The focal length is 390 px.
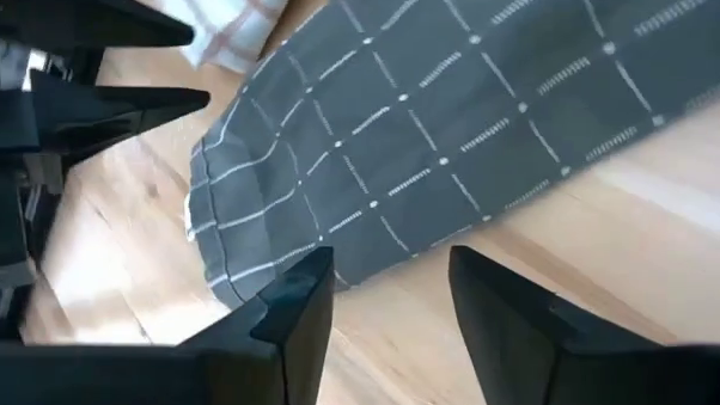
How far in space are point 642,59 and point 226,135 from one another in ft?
0.652

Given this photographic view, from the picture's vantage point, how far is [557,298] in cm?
7.4

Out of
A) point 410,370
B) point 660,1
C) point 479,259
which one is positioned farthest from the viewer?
point 410,370

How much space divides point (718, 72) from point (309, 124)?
156 mm

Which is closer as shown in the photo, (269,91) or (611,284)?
(611,284)

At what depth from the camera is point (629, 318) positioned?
0.146 m

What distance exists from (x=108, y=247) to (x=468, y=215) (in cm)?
34.2

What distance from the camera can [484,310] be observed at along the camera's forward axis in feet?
0.280

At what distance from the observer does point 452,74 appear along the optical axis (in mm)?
153

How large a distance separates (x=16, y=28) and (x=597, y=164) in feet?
0.855

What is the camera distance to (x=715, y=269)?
0.134 meters

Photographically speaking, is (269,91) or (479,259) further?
(269,91)

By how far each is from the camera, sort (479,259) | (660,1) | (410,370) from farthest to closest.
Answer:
1. (410,370)
2. (660,1)
3. (479,259)

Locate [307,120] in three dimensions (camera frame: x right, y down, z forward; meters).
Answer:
(-0.025, -0.040, 0.187)

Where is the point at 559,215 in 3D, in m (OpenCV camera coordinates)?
(0.082, 0.005, 0.160)

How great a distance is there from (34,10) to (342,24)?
0.448ft

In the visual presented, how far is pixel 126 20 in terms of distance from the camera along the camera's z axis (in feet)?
0.597

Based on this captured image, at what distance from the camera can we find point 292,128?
19.4cm

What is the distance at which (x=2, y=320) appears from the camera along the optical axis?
0.461 m

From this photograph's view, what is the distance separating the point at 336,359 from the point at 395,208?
3.94 inches

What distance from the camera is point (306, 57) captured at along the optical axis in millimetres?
182

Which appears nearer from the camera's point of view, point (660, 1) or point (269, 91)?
point (660, 1)

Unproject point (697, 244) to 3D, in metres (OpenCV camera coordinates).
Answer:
(0.119, 0.015, 0.136)
